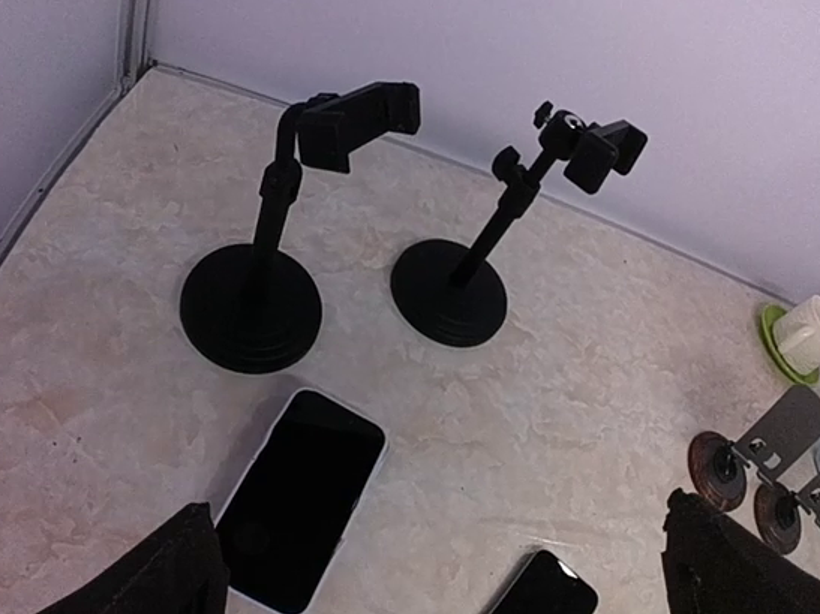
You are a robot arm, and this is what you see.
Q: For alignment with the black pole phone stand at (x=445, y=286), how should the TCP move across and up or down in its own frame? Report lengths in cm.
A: Shift 0.9 centimetres to the right and 13.1 centimetres down.
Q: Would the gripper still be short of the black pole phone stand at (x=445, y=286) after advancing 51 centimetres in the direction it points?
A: No
